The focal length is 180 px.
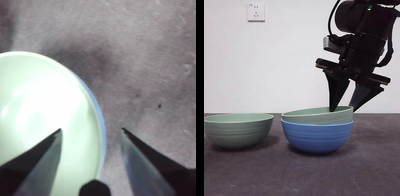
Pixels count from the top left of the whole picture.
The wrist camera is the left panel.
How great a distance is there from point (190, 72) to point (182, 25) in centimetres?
4.8

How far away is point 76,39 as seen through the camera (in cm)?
20.1

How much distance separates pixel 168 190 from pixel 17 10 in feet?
0.742

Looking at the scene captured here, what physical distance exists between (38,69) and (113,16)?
97 mm

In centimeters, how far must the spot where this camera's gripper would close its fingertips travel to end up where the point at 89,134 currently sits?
5.0

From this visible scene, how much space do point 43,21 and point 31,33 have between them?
1.9 cm

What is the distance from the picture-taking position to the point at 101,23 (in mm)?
198

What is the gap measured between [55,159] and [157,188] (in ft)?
0.196

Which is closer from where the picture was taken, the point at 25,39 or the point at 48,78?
the point at 48,78

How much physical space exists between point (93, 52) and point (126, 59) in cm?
3.6

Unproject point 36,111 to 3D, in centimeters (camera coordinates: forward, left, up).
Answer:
(20.0, 6.8, -1.5)

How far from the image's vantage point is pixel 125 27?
0.639 ft

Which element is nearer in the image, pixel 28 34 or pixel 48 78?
pixel 48 78

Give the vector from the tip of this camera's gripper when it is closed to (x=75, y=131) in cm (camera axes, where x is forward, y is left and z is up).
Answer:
(5.9, 1.9, -1.0)

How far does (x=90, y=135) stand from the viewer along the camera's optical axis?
0.181 metres

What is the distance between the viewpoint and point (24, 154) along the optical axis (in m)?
0.090

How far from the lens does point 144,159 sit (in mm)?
90

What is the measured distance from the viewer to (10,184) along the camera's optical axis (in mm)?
61

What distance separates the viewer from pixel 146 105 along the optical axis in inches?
7.58

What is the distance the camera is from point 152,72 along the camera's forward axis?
19.2 cm

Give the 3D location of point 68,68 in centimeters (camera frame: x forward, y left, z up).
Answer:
(20.2, 3.2, 3.2)

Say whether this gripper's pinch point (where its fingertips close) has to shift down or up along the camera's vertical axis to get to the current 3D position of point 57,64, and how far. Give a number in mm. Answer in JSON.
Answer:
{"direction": "up", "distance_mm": 52}

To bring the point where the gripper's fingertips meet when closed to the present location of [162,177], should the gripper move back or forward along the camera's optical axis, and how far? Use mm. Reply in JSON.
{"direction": "back", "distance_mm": 59}

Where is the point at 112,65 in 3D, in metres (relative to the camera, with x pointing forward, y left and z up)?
(0.196, -0.015, 0.035)
